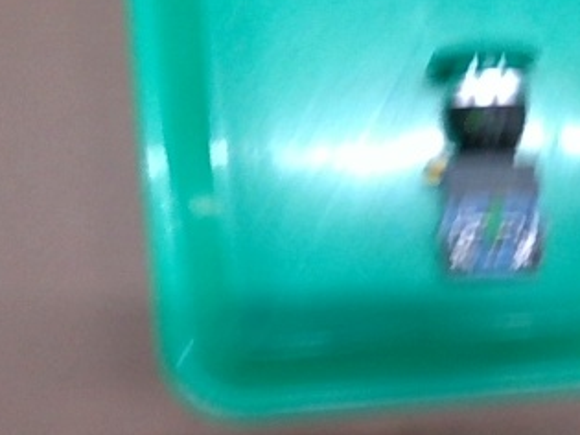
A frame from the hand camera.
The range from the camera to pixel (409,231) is 26.6 cm.
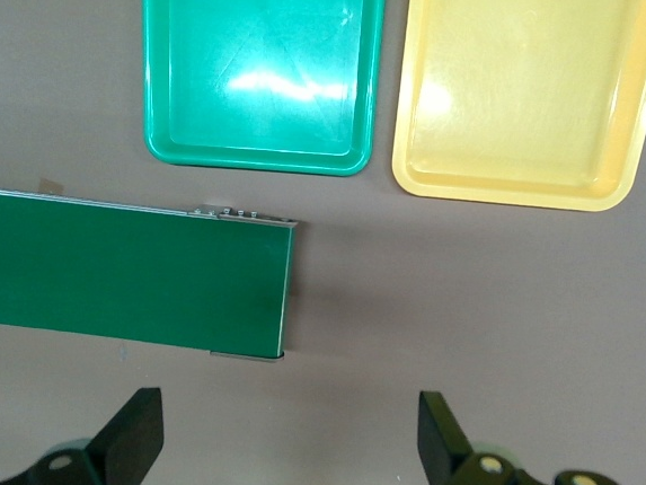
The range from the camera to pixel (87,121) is 50.8 cm.
